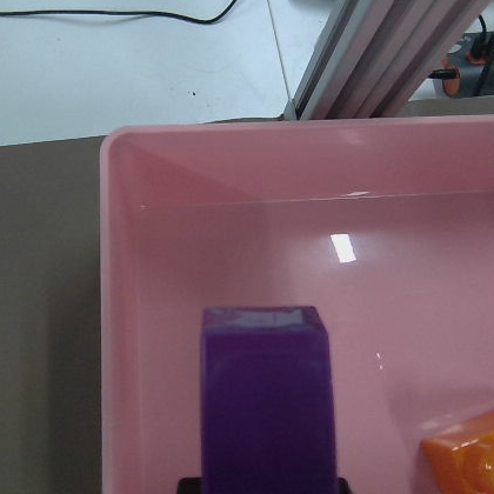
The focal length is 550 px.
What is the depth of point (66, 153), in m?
0.37
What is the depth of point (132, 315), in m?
0.33
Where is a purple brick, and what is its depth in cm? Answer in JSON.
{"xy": [267, 393], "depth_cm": 13.1}
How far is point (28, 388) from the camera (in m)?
0.33
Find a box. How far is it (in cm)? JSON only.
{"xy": [118, 319], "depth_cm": 26.5}
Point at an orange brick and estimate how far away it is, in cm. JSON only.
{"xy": [485, 459], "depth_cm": 29.6}
